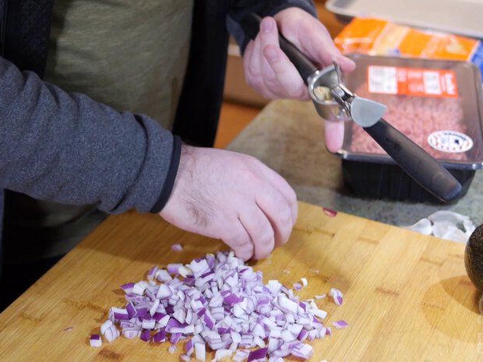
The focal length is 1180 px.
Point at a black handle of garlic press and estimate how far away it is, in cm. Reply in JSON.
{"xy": [415, 161], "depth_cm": 112.2}
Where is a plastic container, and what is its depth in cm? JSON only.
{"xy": [421, 118], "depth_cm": 136.0}
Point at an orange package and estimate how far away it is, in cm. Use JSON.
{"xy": [401, 40], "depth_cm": 161.5}
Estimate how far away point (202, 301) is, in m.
1.158
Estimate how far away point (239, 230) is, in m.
1.167
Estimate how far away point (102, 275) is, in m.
1.204
